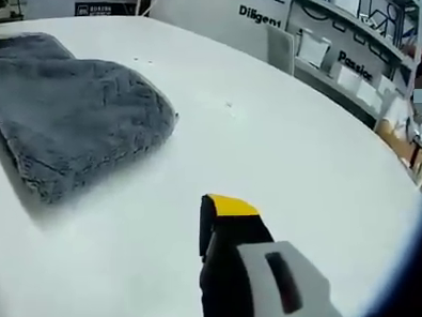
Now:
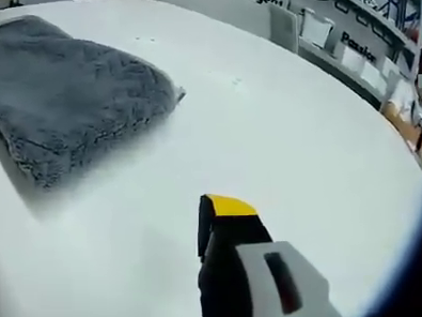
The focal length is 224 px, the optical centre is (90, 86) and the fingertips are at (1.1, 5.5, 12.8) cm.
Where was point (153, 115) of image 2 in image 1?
[152, 144]
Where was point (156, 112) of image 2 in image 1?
[155, 142]
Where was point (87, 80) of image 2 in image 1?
[94, 104]
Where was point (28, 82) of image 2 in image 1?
[36, 102]
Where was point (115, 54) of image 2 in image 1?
[124, 71]
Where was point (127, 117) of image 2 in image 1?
[129, 145]
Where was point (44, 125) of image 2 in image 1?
[52, 146]
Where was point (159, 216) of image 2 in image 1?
[157, 234]
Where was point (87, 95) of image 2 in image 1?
[93, 118]
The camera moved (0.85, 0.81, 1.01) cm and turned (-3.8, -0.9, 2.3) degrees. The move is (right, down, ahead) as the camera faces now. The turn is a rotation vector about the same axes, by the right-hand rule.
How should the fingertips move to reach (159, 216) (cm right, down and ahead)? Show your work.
Same point in image 1: (157, 234)
Lens distortion: too large to triangulate
Estimated depth ≈ 14.5 cm
Right of the camera ≈ 5.3 cm
Down from the camera ≈ 9.9 cm
Offset = (right, down, depth) - fingertips = (5.3, 9.9, 14.5) - (1.1, 5.5, 12.8) = (4.2, 4.4, 1.7) cm
Between the fingers? no
